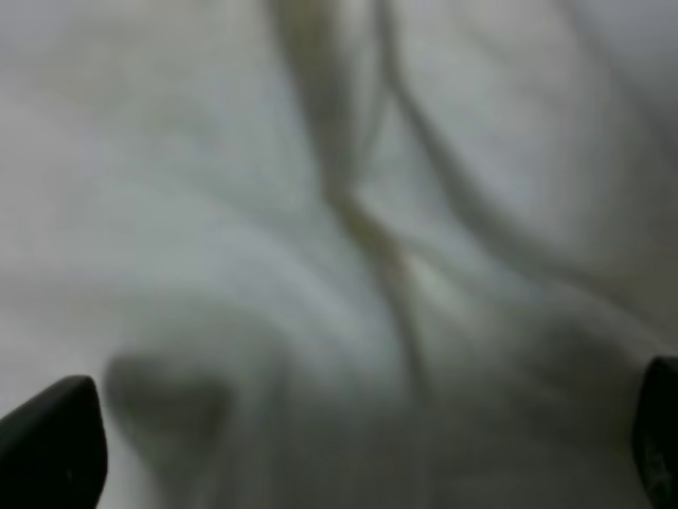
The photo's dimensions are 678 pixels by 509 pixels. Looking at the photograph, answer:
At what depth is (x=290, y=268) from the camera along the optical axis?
12.3 cm

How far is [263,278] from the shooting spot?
12.3 cm
